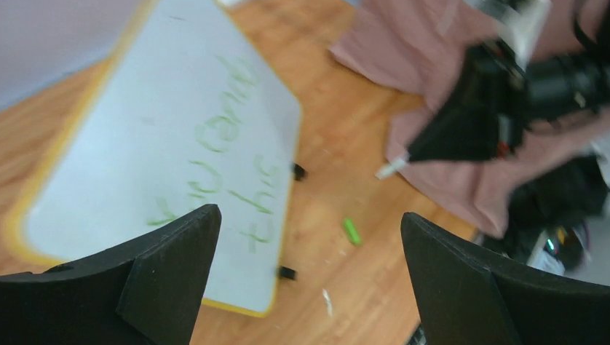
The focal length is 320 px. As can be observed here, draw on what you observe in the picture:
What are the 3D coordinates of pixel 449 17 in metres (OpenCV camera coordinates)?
(0.229, -0.247, 0.493)

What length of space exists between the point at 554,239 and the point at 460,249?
1.779 feet

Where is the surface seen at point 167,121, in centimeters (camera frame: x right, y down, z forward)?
(-13.4, -5.0, 30.7)

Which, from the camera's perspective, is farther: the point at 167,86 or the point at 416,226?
the point at 167,86

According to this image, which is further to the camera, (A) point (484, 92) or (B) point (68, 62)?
(B) point (68, 62)

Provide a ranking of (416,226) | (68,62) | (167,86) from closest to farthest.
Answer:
(416,226) → (167,86) → (68,62)

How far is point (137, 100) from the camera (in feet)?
0.932

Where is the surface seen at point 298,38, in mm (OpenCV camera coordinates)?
(-13, -289, 678)

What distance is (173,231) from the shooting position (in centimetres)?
10.6

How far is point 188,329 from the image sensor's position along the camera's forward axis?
0.115 meters

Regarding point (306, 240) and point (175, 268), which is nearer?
point (175, 268)

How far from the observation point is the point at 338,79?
629 mm

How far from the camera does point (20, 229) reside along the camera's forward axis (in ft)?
0.656

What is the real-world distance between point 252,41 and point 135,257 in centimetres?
65.0

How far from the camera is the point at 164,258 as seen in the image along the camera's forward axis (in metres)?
0.095

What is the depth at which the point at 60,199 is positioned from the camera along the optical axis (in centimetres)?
22.0

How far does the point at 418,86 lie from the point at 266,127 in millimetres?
343

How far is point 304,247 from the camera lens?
1.506 feet

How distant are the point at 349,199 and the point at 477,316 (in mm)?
426

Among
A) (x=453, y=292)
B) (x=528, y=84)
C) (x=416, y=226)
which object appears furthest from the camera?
(x=528, y=84)

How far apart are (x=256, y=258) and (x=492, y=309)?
13.20 inches

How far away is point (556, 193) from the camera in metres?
0.400

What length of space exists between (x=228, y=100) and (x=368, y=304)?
0.329 metres
